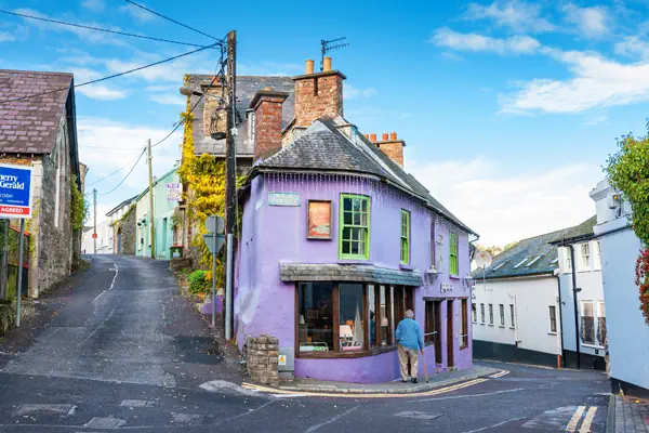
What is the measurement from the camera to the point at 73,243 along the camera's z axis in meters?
31.4

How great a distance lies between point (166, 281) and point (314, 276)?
553 inches

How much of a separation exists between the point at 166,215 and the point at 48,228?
20.3 metres

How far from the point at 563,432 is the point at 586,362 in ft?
76.4

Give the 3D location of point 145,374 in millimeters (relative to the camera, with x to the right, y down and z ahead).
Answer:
(-3751, 3297, 13508)

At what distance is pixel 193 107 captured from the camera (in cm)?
2923

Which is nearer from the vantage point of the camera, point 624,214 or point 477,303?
point 624,214

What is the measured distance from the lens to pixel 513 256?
140 ft

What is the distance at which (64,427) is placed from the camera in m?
9.13

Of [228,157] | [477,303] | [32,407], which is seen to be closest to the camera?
[32,407]

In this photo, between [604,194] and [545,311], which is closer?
[604,194]

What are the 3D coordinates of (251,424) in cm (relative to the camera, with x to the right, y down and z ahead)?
(-111, 316, 977)

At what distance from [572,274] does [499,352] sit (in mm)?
10037

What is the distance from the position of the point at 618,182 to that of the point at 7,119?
65.0 ft

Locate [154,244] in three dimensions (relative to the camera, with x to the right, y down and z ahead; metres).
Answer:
(-11.90, 1.93, 45.03)

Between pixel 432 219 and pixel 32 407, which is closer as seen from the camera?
pixel 32 407

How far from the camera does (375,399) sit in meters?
13.5

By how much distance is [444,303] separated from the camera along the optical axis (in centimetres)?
2478

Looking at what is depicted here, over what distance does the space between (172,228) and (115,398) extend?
1179 inches

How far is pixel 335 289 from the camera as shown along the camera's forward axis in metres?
16.2

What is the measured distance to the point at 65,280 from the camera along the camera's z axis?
27359 millimetres

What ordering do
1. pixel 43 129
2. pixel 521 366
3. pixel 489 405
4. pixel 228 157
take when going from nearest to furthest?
pixel 489 405 < pixel 228 157 < pixel 43 129 < pixel 521 366

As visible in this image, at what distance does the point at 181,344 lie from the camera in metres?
16.8
